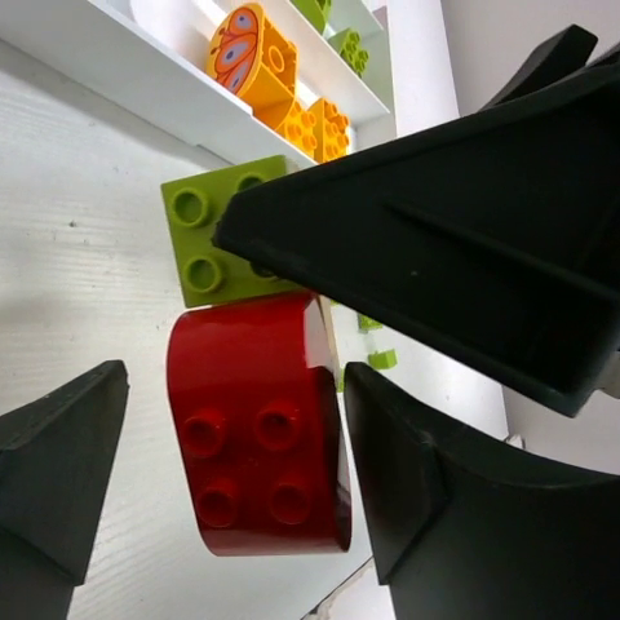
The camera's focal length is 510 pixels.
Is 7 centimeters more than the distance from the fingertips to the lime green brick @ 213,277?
Yes

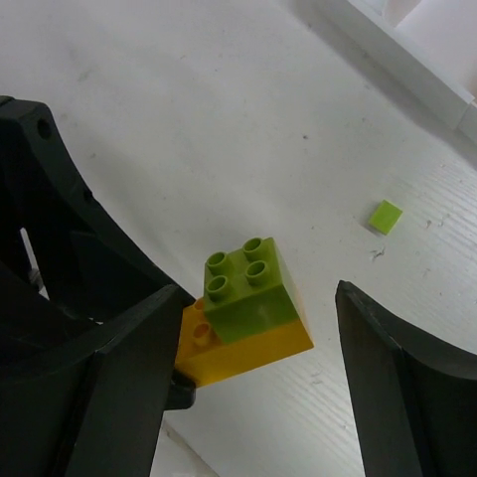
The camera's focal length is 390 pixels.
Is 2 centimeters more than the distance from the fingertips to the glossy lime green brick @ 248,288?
Yes

